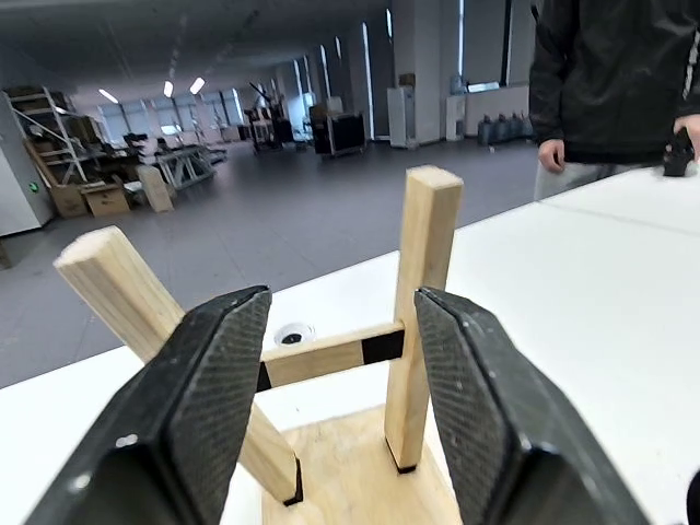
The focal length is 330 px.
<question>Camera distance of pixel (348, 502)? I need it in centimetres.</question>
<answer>23.2 cm.</answer>
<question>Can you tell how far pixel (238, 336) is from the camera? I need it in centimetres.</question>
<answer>7.8 cm.</answer>
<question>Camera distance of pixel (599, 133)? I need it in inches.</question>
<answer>37.0 in.</answer>
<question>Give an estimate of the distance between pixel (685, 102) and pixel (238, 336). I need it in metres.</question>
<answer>1.283 m.</answer>
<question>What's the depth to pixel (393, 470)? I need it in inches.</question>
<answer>9.7 in.</answer>
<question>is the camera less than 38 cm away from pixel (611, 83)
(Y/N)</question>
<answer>N.</answer>
